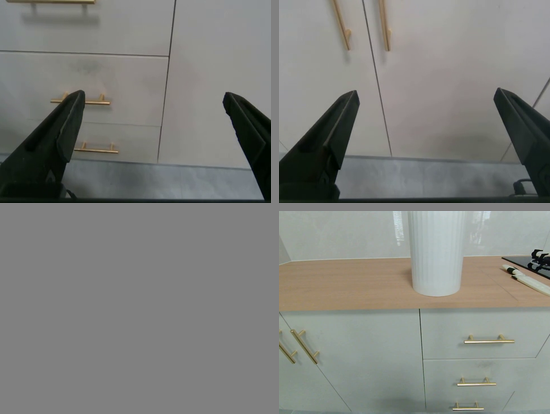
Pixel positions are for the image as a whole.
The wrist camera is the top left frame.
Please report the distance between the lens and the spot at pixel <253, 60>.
35.0 centimetres
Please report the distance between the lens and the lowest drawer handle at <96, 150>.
60.9 centimetres
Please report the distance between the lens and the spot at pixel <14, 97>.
49.6 centimetres
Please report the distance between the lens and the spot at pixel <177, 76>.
39.7 centimetres
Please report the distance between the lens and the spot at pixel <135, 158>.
67.1 centimetres
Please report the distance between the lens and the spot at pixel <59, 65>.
40.6 centimetres
